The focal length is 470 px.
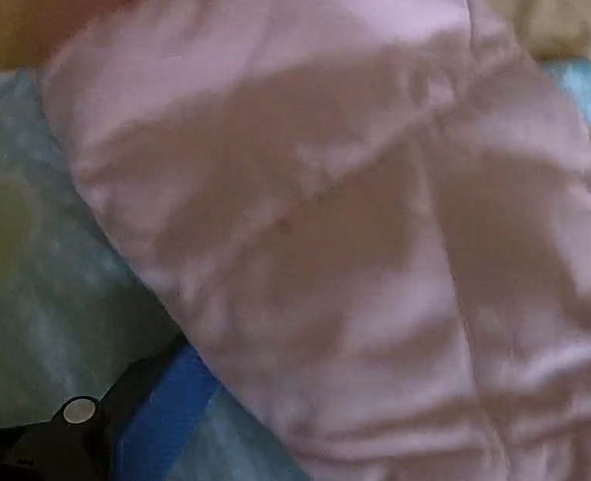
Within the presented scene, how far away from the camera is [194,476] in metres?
0.098

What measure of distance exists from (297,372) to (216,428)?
0.097 feet

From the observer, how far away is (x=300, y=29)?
0.399ft

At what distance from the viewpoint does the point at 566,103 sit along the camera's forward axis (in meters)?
0.147

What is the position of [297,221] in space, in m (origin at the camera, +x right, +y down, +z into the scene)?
(0.000, -0.004, 0.102)

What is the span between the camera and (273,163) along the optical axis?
0.107 metres

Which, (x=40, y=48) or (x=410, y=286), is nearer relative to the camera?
(x=410, y=286)

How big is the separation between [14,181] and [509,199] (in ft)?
0.430

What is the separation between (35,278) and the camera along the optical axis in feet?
0.335

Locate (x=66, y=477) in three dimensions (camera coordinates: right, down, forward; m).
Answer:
(-0.037, 0.036, 0.060)

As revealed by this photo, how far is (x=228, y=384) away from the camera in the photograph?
93 millimetres

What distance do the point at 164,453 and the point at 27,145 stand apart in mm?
82

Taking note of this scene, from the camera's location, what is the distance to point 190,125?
108 millimetres

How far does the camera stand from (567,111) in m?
0.145

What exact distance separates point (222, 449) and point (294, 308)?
0.040 m

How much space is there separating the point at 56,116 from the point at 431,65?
0.357 ft

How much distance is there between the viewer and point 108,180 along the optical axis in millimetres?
101

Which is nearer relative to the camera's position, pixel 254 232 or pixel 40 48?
pixel 254 232

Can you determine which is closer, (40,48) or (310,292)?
(310,292)

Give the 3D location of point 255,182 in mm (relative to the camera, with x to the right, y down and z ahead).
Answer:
(-9, -13, 104)
